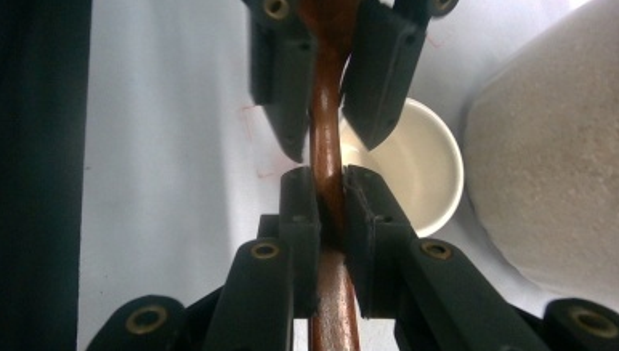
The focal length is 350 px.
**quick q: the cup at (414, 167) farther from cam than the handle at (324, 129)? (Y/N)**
Y

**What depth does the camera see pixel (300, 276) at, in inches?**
About 2.9 in from the camera.

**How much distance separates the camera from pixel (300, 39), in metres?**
0.073 m from the camera.

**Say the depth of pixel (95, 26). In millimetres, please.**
That's 193 mm.

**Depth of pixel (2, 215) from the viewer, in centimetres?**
It's about 17.5 cm away.

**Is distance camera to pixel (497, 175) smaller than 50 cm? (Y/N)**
Y

